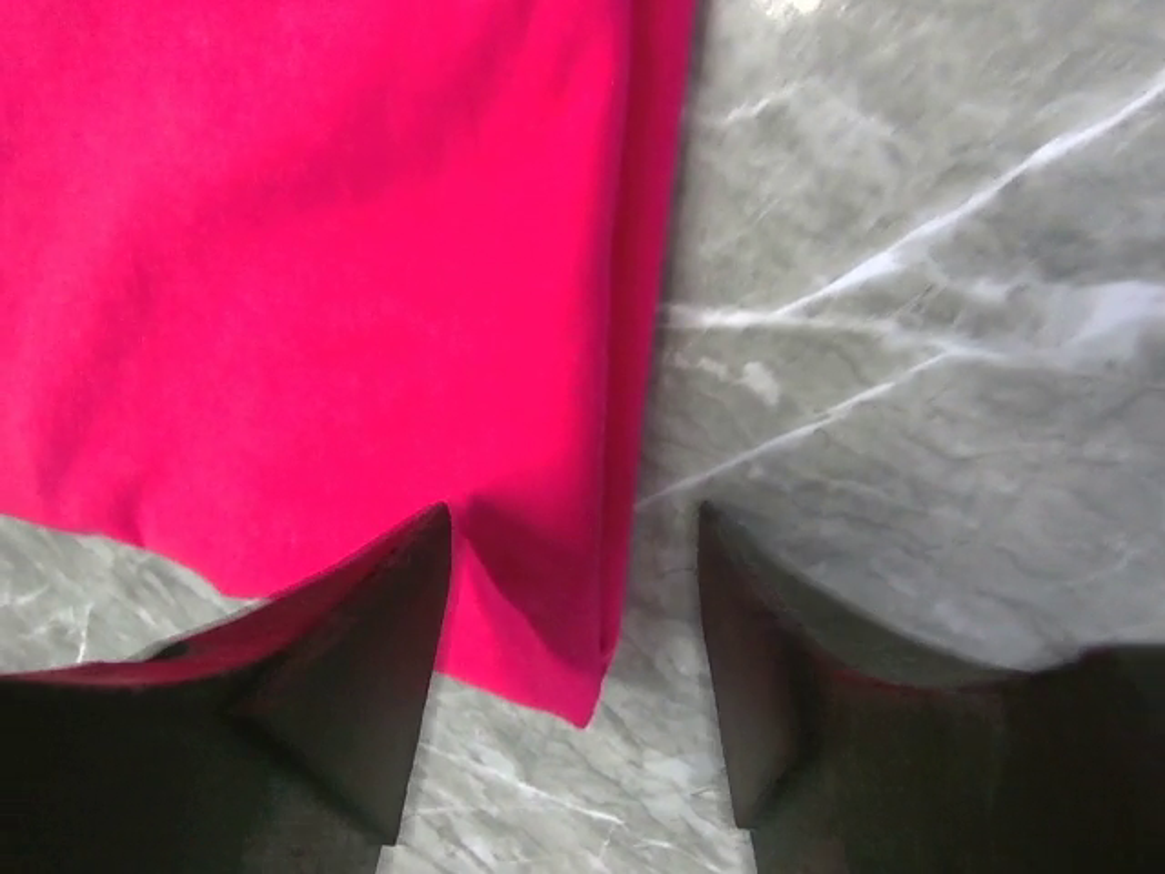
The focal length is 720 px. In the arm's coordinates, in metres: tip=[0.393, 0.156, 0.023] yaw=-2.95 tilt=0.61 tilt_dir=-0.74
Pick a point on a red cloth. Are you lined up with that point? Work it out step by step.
Red cloth: at (334, 250)
Going straight down, the gripper lands at: (571, 522)
Offset right in the picture ≈ -0.056 m
Offset up in the picture ≈ 0.053 m
Picture right, in the arm's axes = (cos(yaw), sin(yaw)) = (cos(-2.95), sin(-2.95)) = (-0.982, -0.190)
Picture up, in the arm's axes = (-sin(yaw), cos(yaw)) = (0.190, -0.982)
Move = offset right × picture right + offset up × picture up = -0.056 × (-0.982, -0.190) + 0.053 × (0.190, -0.982) = (0.065, -0.041) m
Target = tip + move = (0.393, 0.156) + (0.065, -0.041) = (0.458, 0.115) m
Distance to move = √(0.065² + (-0.041)²) = 0.077 m
Lined up (within 0.02 m)? 0.077 ≥ 0.02, so no
